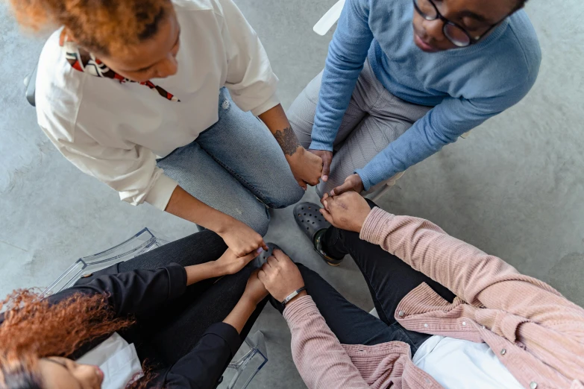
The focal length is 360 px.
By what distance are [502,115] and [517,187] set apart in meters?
0.33

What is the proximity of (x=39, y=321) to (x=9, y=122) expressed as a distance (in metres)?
1.25

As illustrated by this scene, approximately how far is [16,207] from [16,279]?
293 mm

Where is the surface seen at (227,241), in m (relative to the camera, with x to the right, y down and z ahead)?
(-0.19, 0.14, 1.05)

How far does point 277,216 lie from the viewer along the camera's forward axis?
1.52 m

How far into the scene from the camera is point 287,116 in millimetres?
1333

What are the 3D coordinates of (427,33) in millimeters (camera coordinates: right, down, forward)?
(264, -314, 705)

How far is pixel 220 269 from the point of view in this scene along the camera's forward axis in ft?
3.52

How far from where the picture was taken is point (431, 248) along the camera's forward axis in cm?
92

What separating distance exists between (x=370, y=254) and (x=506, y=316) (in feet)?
1.22

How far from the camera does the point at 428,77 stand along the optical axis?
36.3 inches

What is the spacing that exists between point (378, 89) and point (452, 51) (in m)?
0.34

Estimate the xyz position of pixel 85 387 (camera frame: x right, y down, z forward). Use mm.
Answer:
(-374, 350, 656)

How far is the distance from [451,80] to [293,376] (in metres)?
1.15

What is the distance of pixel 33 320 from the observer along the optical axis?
712mm

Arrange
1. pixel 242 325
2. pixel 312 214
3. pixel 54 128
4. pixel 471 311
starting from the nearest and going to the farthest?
pixel 54 128
pixel 471 311
pixel 242 325
pixel 312 214

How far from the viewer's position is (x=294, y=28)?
5.55 feet

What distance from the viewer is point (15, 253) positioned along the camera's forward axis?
1.45 meters

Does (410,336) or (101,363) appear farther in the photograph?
(410,336)

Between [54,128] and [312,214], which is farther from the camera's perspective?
[312,214]

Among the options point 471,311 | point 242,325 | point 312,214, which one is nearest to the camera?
point 471,311

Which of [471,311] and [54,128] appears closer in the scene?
[54,128]

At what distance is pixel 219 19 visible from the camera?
794 mm
